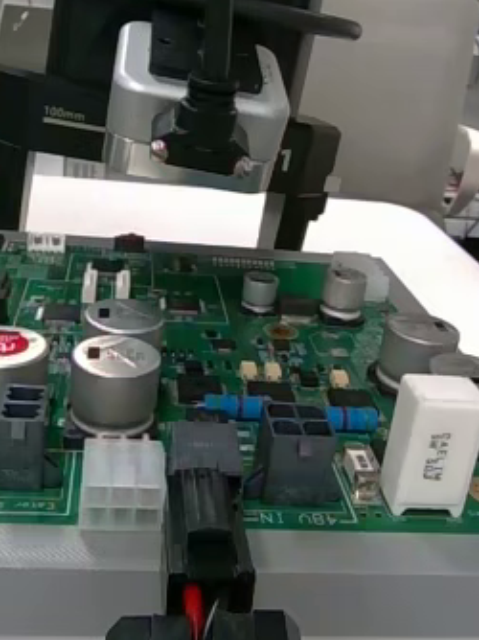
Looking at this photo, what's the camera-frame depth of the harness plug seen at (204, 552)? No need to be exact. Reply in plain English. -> The distance between the lens and the harness plug seen at (204, 552) is 114 mm.
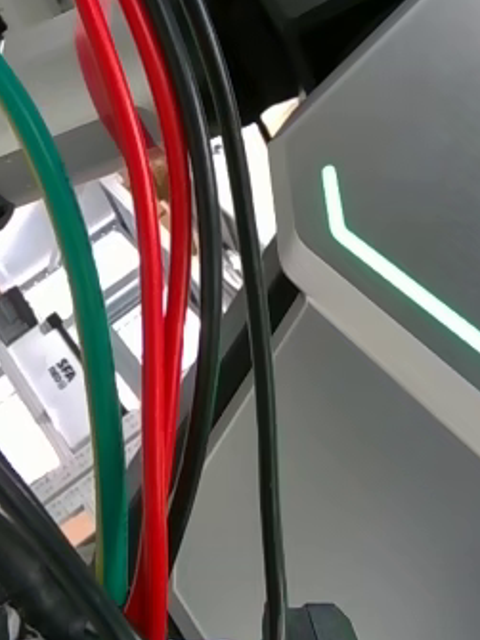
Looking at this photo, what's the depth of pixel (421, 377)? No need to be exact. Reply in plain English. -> The distance between the lens and pixel (421, 377) is 195 mm.
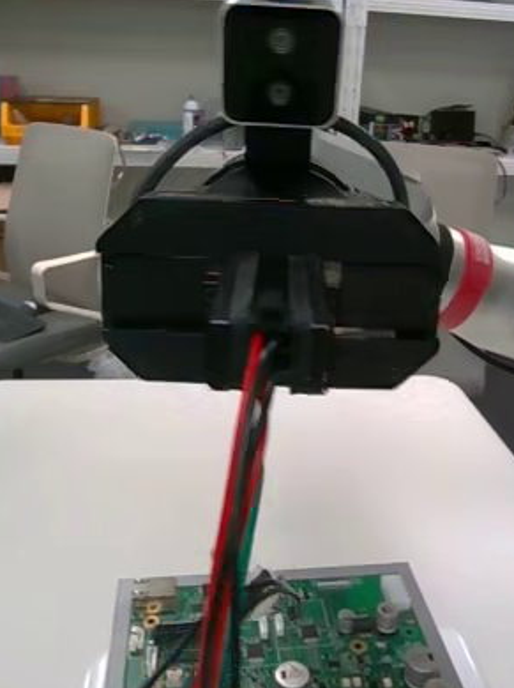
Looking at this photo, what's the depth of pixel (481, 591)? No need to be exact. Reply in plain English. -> The distance between the lens and pixel (481, 591) is 669 mm.
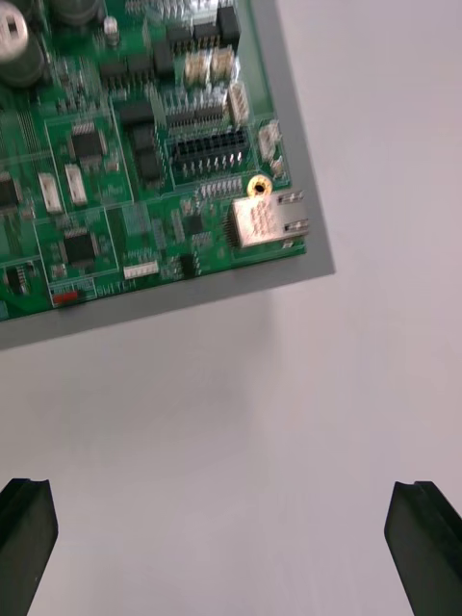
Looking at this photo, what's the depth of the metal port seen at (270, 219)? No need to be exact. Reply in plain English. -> The distance between the lens and the metal port seen at (270, 219) is 133 mm.
